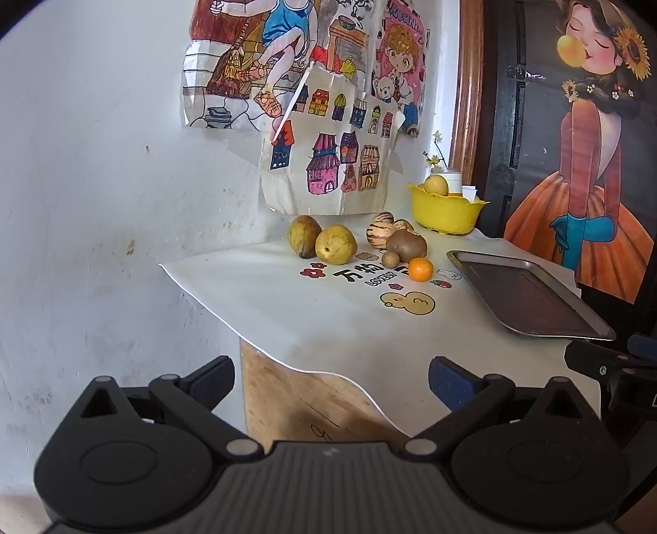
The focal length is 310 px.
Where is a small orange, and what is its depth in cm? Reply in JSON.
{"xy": [420, 269], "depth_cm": 38.9}
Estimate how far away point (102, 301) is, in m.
0.30
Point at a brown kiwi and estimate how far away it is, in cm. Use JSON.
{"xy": [406, 244], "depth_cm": 44.9}
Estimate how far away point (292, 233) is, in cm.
42.9
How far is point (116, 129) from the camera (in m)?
0.24
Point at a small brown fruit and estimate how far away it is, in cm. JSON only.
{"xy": [390, 259], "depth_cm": 42.5}
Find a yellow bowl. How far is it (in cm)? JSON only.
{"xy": [445, 211], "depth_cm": 65.4}
